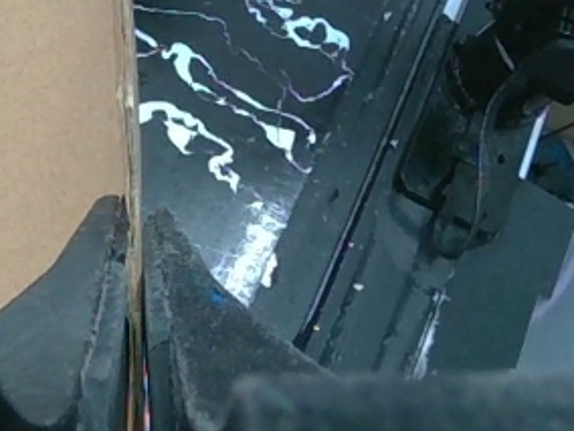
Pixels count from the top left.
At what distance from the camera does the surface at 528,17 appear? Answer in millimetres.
The depth is 477 mm.
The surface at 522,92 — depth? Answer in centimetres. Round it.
Its depth is about 53 cm.
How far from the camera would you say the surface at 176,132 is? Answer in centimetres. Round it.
Approximately 51 cm.
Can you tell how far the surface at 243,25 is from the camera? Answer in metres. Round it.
Somewhere near 0.54 m.
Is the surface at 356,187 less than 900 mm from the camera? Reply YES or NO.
YES
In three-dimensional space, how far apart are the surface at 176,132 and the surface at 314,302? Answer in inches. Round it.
That's roughly 5 in.
